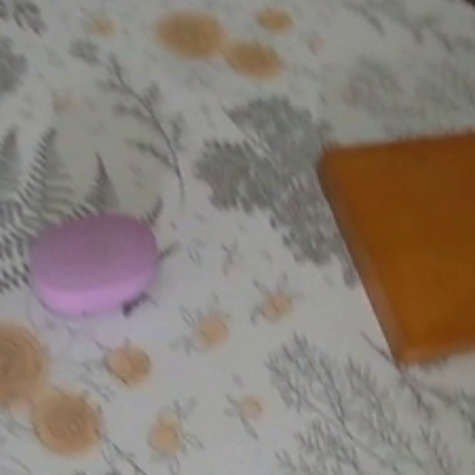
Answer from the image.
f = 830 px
Horizontally speaking, does the lilac pebble need to move left or right to be in the middle of the image? Answer: Right
Considering the gripper fingers open to 120 millimetres, is the lilac pebble narrow enough to fit between them? Answer: Yes
